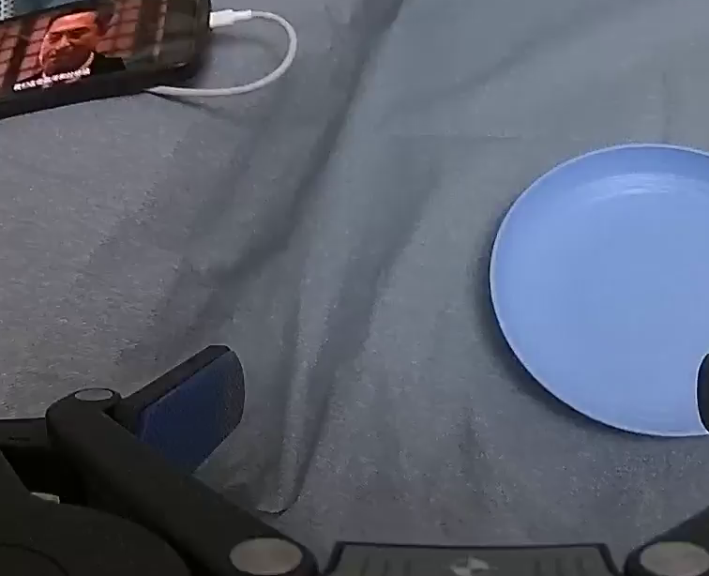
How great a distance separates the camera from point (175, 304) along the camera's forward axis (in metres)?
0.315

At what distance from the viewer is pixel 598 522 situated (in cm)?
31.9

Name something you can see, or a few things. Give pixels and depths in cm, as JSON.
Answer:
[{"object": "blue plate", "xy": [590, 197], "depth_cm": 41.3}, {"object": "grey bed cover", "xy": [327, 216], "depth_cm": 44.8}]

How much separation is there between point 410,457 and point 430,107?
26.4 centimetres

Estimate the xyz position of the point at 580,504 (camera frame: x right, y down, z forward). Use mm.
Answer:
(109, 111, 326)

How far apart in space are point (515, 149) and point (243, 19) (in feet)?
0.694

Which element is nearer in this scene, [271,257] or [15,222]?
[15,222]

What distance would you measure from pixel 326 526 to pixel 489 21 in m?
0.418

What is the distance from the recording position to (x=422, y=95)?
0.507 meters

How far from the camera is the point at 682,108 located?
17.84 inches

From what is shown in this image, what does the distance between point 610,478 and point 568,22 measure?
378mm

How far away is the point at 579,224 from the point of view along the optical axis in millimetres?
407

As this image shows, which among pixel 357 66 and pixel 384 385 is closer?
pixel 384 385

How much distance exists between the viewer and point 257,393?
362 millimetres

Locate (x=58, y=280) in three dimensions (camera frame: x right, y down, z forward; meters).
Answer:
(-0.127, 0.001, 0.280)

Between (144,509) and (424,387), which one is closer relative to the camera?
(144,509)

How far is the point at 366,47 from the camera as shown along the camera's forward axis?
0.484 metres

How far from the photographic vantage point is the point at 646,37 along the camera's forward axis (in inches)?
19.57
